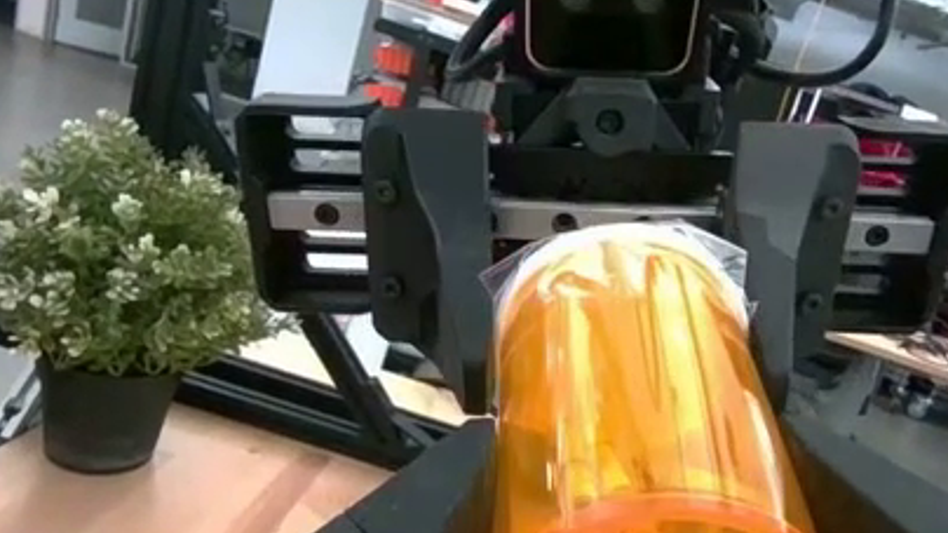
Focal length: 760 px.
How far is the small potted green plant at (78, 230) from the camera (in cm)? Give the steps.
True size ≈ 15.4 cm
Edges: (26, 150), (177, 379)
Size in the image = √((177 - 26)² + (379 - 150)²) = 274 px
Depth = focal length × true size / size in the image = 760 × 15.4 / 274 = 42.7 cm
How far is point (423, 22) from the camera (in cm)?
251.5
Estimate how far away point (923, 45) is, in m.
4.726
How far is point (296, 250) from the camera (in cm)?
20.2
